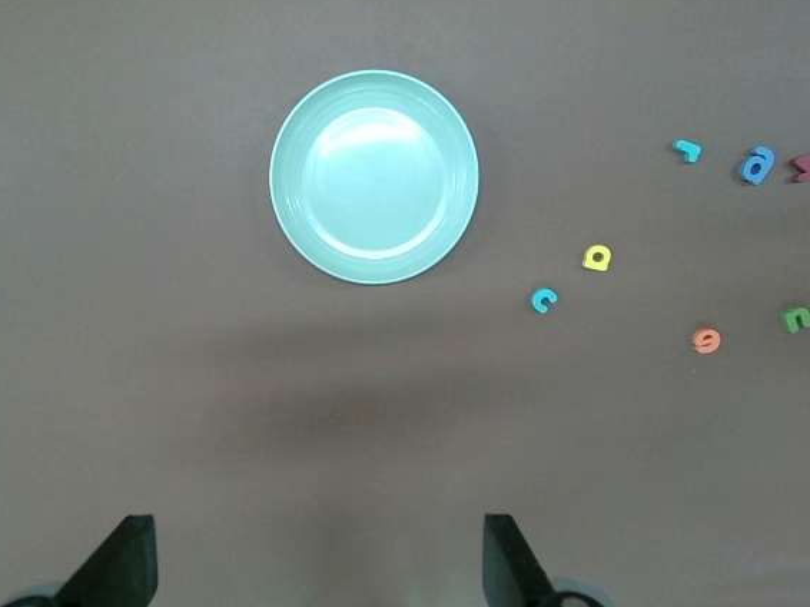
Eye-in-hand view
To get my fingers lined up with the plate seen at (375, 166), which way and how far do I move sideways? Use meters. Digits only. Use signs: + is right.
0.028
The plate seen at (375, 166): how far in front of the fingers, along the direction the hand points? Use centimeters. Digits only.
39.0
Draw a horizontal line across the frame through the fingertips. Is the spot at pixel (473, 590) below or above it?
below
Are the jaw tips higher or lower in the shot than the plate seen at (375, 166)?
lower
